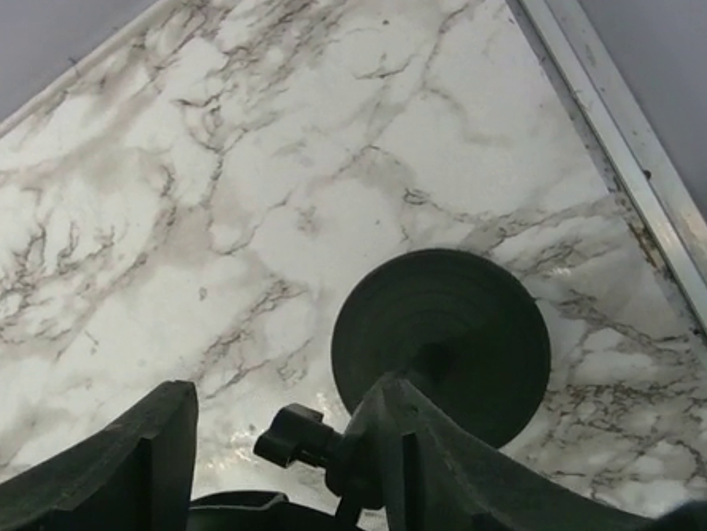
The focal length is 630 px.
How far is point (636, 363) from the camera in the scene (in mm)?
305

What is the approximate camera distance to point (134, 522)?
9.0cm

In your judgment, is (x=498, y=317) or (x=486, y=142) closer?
(x=498, y=317)

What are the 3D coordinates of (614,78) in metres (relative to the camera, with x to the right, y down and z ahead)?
(0.132, -0.094, 0.331)

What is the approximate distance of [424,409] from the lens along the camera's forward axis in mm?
116

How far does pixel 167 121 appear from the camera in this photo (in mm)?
383

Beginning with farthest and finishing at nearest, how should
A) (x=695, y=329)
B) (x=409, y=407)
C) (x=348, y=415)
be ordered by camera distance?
(x=348, y=415)
(x=695, y=329)
(x=409, y=407)

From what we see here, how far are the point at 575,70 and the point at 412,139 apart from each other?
0.087 meters

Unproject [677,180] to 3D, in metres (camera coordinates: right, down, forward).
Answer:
(0.160, -0.042, 0.322)

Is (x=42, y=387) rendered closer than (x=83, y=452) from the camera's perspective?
No

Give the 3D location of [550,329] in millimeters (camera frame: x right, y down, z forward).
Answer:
(98, 32, 316)

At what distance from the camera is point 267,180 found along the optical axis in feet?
1.190

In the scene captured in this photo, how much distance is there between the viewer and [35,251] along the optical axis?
0.407 metres

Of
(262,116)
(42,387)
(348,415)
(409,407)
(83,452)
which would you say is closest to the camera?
(83,452)

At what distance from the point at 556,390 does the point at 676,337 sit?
2.34 inches

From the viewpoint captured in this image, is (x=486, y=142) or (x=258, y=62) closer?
(x=486, y=142)

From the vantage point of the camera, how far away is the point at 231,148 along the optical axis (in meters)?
0.370

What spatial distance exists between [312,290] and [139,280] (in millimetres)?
115

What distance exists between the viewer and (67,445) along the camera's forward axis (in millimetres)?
393

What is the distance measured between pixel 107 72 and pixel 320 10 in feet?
0.476

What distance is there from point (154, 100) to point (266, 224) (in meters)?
0.110

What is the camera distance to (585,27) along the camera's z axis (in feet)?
1.094

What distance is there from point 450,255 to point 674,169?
0.118m
